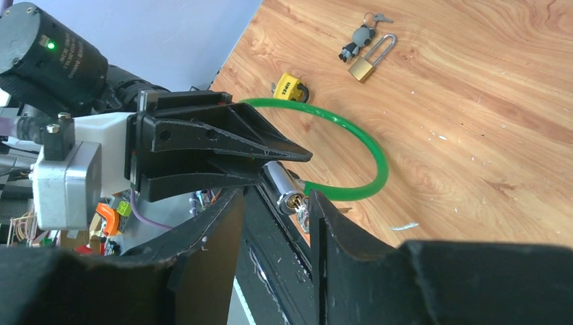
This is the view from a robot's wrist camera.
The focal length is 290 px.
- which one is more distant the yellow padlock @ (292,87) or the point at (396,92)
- the yellow padlock @ (292,87)
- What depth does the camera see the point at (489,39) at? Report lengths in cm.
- 30.8 centimetres
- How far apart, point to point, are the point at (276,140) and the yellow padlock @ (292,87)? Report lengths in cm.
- 24.6 centimetres
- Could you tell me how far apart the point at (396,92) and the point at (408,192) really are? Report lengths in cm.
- 12.9 centimetres
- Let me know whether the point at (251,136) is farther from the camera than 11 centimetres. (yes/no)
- yes
